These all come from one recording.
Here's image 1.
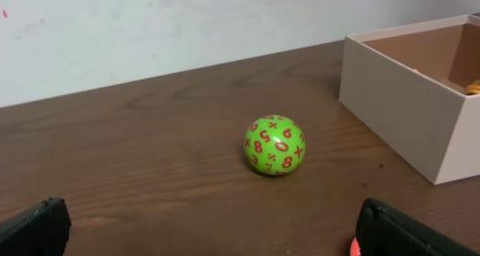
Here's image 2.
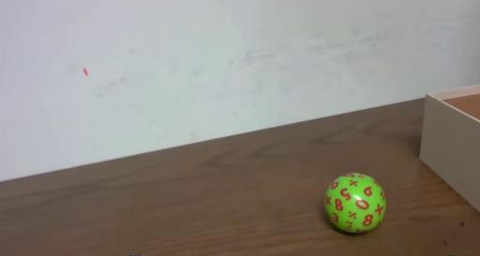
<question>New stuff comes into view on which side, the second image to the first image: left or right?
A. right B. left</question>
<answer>A.</answer>
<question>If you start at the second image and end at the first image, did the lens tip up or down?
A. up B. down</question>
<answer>B.</answer>
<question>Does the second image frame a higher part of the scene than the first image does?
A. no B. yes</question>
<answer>B.</answer>
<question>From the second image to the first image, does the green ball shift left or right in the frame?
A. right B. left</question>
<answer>B.</answer>
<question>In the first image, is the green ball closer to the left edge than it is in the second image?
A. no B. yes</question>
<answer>B.</answer>
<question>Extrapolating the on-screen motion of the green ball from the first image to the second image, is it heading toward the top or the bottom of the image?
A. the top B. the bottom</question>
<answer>B.</answer>
